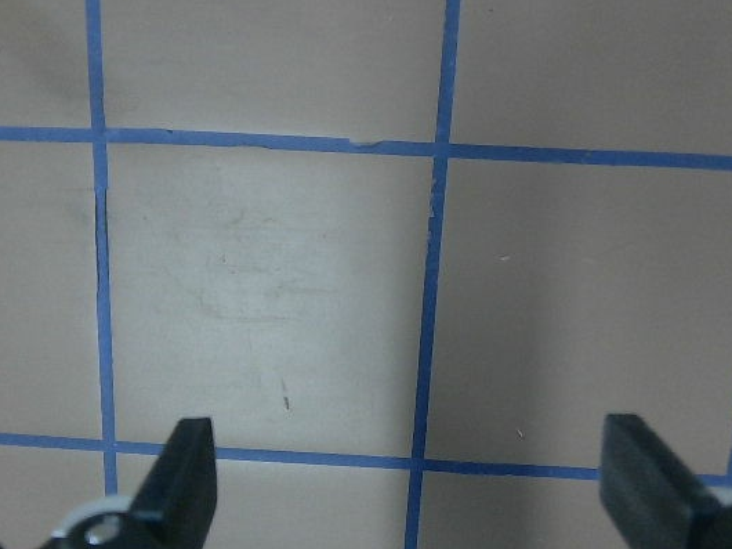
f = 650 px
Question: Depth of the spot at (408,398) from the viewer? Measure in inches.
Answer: 19.2 inches or so.

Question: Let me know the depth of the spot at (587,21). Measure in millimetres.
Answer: Approximately 427 millimetres.

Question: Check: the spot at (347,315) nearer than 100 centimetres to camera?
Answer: yes

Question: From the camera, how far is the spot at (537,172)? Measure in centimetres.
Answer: The camera is 44.9 centimetres from the spot at (537,172).

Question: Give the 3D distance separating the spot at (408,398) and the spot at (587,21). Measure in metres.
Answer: Roughly 0.291 metres in a straight line.

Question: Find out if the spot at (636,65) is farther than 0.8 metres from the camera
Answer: no

